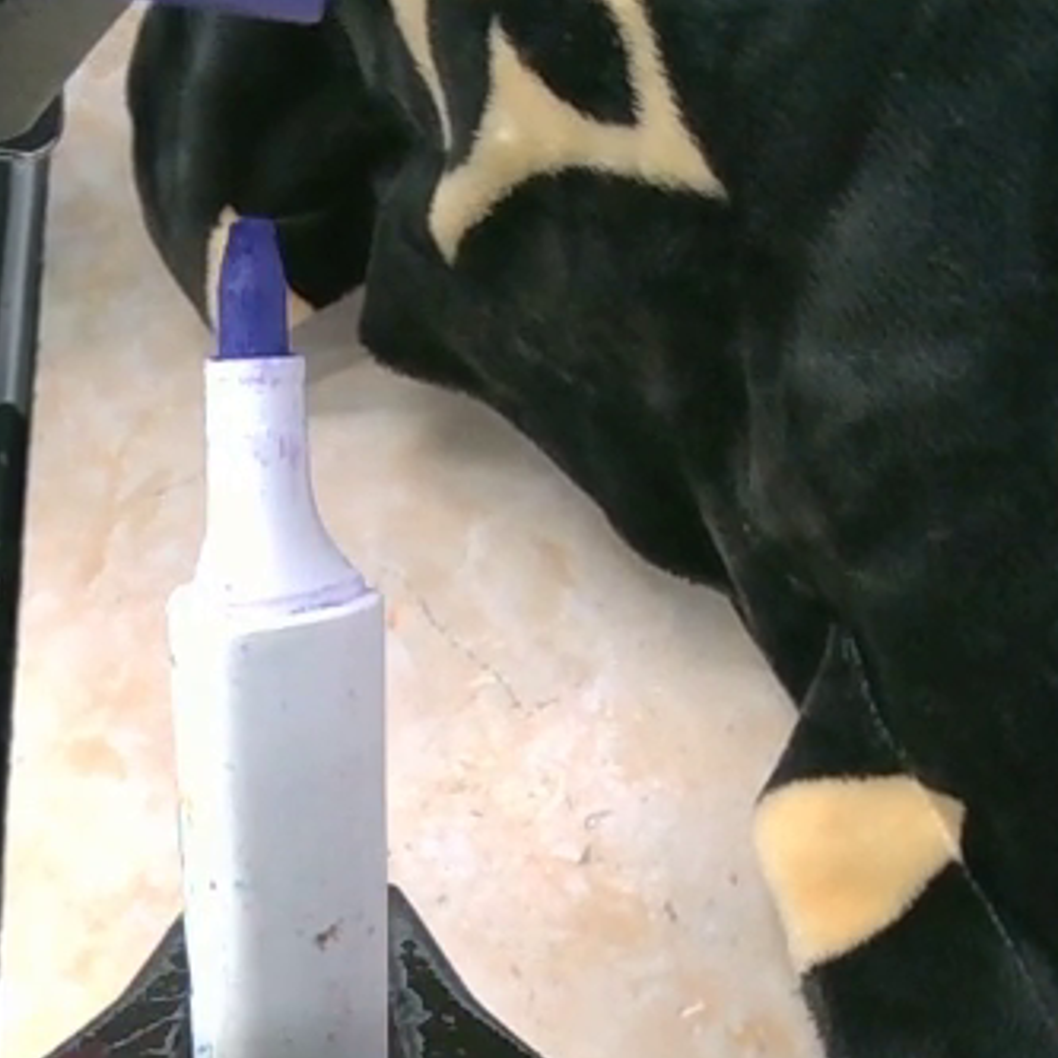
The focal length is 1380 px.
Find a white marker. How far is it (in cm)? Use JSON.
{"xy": [271, 617], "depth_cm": 7.4}
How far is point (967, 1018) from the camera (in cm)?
28.1
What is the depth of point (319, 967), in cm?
8.3
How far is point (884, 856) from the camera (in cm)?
30.2
